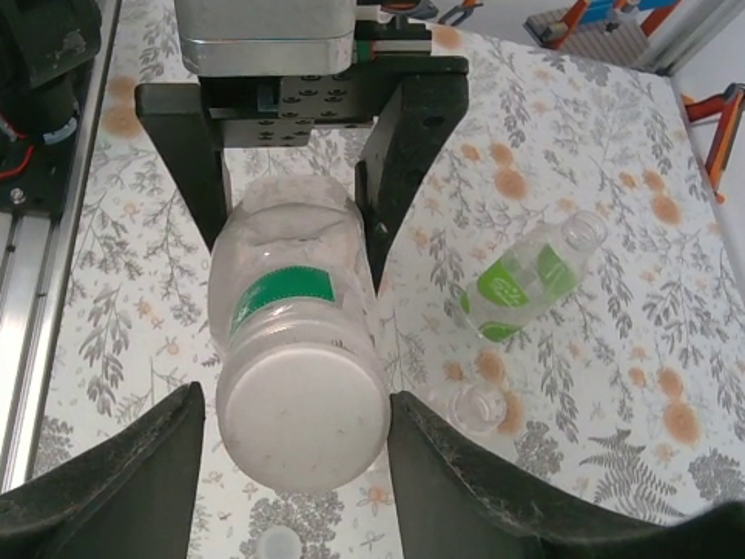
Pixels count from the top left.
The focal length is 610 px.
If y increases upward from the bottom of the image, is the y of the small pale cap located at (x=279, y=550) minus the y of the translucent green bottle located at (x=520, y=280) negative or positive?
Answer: negative
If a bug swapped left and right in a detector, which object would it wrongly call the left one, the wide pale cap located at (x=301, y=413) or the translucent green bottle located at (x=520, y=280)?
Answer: the translucent green bottle
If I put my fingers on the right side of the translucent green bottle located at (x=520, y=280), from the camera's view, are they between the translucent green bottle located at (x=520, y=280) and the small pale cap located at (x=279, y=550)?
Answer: no
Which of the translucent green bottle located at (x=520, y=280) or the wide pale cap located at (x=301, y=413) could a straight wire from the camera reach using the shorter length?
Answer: the wide pale cap
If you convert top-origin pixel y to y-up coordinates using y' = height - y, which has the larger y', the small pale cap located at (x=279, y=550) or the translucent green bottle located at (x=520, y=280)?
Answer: the translucent green bottle
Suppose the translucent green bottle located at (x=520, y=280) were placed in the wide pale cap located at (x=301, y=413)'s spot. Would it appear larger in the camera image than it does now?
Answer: yes
